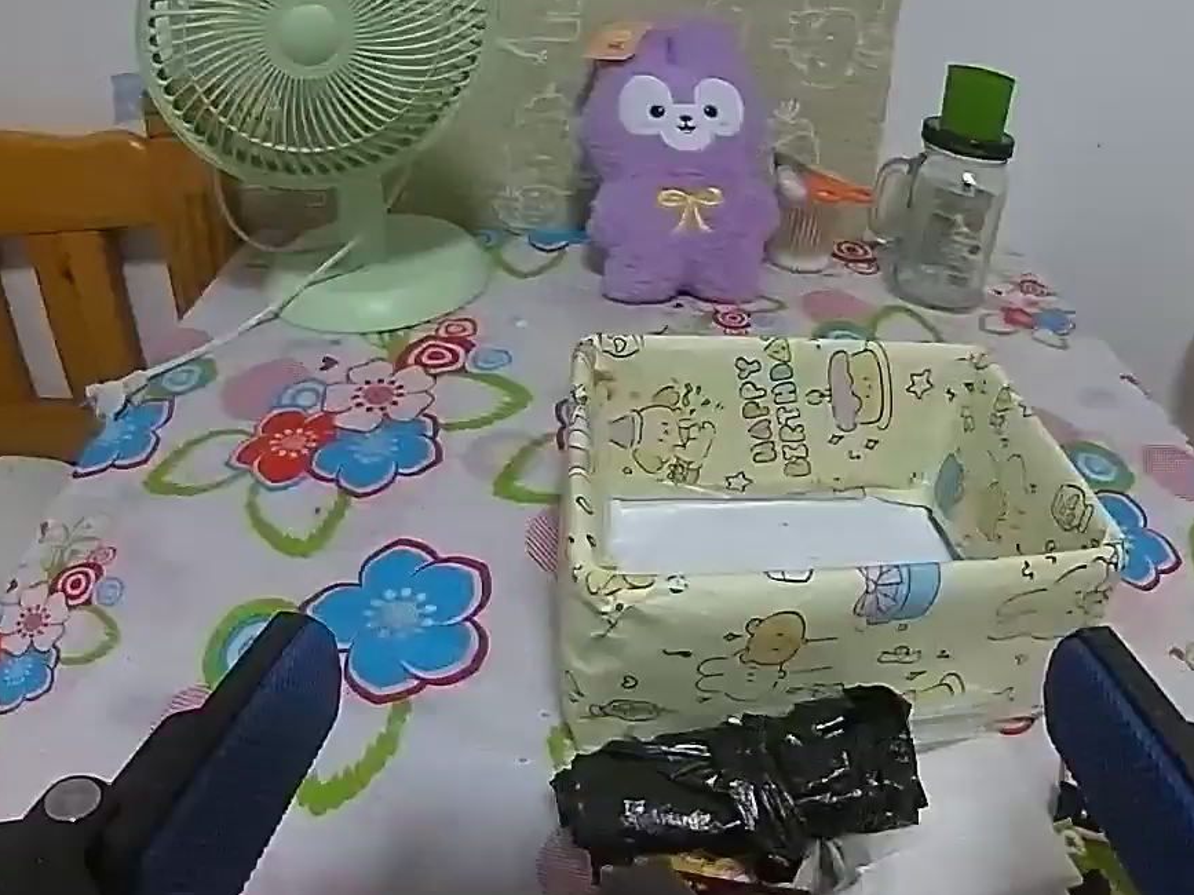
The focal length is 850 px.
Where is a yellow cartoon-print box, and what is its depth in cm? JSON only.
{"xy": [825, 628], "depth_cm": 25.7}
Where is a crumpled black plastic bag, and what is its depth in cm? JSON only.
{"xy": [749, 773], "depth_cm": 23.6}
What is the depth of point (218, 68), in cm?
40.4
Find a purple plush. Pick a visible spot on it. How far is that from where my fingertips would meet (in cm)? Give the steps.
Where the fingertips would meet: pixel (685, 598), depth ~ 13.1 cm
Purple plush: pixel (674, 167), depth ~ 58.8 cm
Ahead = object depth - fingertip depth = 58.8 - 13.1 = 45.7 cm
Right of the fingertips ~ -0.9 cm
Down from the fingertips ~ -18.4 cm
Distance = sqrt(ahead**2 + right**2 + down**2) = sqrt(45.7**2 + (-0.9)**2 + (-18.4)**2) = 49.3 cm
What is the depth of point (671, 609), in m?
0.244
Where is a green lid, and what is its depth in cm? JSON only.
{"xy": [978, 103], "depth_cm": 57.3}
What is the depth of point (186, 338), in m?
0.519
